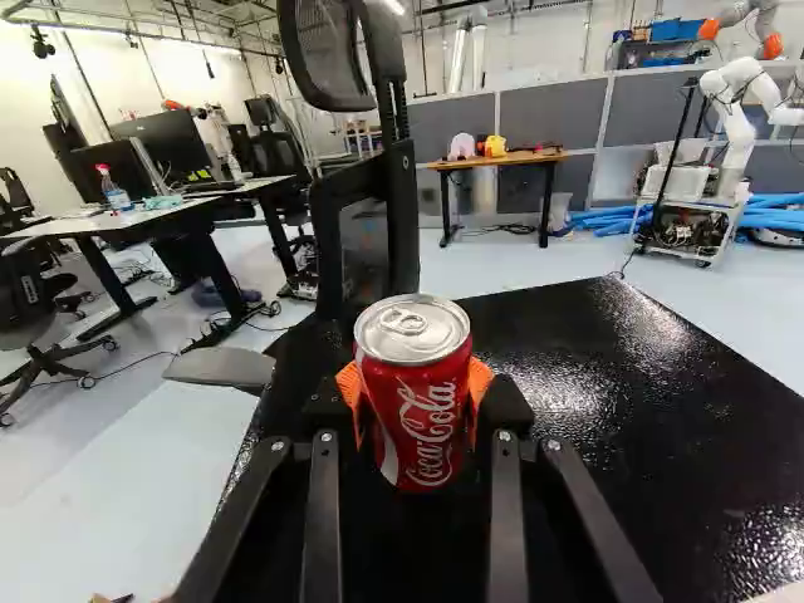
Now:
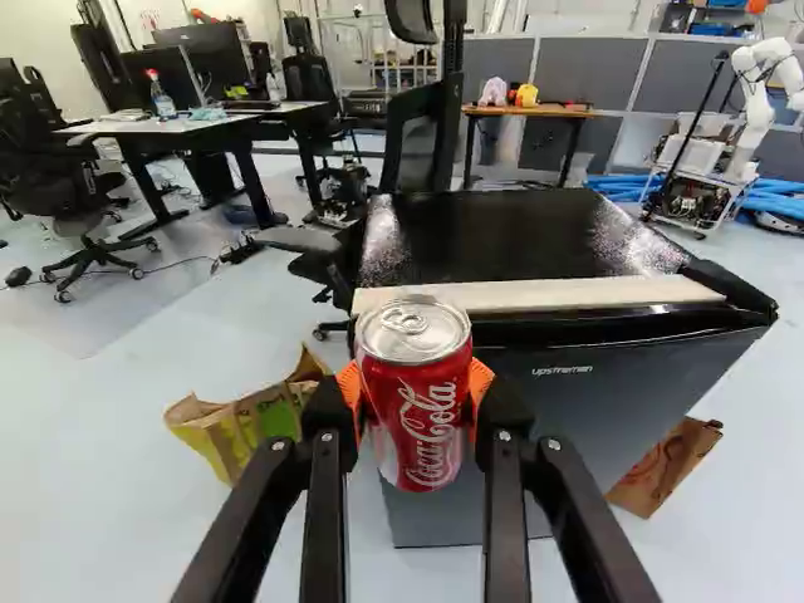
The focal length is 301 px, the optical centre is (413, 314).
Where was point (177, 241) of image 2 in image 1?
[143, 334]
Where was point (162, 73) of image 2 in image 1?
[113, 167]
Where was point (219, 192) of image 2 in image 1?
[192, 273]
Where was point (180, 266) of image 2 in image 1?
[140, 365]
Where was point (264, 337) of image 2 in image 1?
[222, 455]
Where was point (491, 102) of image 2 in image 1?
[461, 156]
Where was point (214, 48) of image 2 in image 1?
[170, 136]
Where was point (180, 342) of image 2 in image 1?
[122, 472]
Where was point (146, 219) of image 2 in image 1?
[110, 312]
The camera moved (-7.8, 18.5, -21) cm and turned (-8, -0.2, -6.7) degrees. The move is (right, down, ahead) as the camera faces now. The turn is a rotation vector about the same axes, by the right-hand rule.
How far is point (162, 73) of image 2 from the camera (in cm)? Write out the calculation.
In image 1: (113, 167)
Lens distortion: too large to triangulate
Depth by eye ≈ 168.3 cm
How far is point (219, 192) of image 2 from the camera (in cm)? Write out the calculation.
In image 1: (192, 273)
Lens distortion: small
Without the rotation = (192, 273) rotated by (8, 0.2, 6.7) degrees = (195, 203)
Shift in x = 195 - 219 = -24 px
Pixels from centre = 195 - 413 = -218 px
Depth = (focal length × move right - pixels from centre × move ahead) / shift = (301 × (-7.8) - (-218) × (-21)) / (-24) = (-2347.8 - 4578) / (-24) = -6925.8 / (-24) = 288.6 cm
